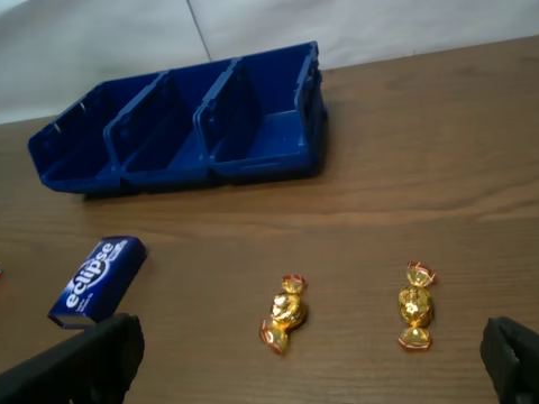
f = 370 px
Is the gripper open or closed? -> It is open.
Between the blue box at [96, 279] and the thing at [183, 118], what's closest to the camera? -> For the blue box at [96, 279] versus the thing at [183, 118], closer to the camera is the blue box.
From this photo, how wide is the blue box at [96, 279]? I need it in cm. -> From the image, the width of the blue box at [96, 279] is estimated at 4.1 cm.
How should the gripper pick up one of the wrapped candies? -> Close gently around the rounded middle of the candy rather than the twisted wrapper ends.
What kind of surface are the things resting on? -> They are resting on a brown surface with a wood grain.
